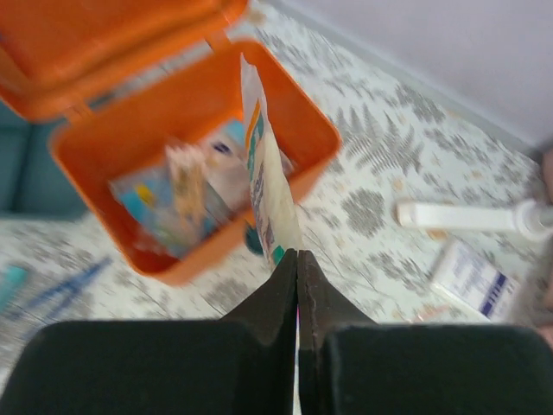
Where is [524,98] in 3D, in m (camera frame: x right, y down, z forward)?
(0.333, -0.147, 0.478)

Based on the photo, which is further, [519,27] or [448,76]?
[448,76]

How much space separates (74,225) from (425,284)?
1.352 ft

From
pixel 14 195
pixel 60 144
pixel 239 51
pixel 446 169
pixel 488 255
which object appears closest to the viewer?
pixel 60 144

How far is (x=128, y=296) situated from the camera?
40.8 centimetres

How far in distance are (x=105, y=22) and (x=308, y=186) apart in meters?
0.227

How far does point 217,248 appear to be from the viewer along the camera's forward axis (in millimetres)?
349

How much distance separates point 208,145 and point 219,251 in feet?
0.494

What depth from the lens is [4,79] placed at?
0.264m

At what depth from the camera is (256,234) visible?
32.6 centimetres

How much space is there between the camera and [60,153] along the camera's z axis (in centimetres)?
32.4

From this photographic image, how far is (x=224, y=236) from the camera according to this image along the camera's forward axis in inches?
12.66

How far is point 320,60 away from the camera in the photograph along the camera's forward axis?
531mm

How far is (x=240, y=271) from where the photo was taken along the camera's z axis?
1.404ft

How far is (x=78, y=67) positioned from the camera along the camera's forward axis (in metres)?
0.309

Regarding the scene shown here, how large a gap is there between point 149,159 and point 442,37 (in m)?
0.396

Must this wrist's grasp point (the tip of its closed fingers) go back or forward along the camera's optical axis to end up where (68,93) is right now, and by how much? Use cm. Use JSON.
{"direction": "forward", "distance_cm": 16.8}

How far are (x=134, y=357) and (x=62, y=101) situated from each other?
33.9cm

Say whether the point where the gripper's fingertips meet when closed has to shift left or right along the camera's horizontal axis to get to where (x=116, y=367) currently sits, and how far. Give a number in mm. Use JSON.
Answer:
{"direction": "left", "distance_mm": 23}

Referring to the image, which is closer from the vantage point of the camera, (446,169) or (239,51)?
(239,51)

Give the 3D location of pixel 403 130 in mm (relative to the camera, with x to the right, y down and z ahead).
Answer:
(178, -108, 511)

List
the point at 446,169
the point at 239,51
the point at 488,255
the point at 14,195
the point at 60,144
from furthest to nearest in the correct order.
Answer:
the point at 446,169
the point at 488,255
the point at 14,195
the point at 239,51
the point at 60,144

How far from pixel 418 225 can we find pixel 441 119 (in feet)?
0.583

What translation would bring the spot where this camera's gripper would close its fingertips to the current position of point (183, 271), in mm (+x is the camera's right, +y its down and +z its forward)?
(-92, 38, 191)

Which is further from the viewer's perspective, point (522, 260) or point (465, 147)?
point (465, 147)

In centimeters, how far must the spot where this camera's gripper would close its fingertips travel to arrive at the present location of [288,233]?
1.2

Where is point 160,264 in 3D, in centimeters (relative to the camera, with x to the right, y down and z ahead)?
(-11.0, 5.4, 36.4)
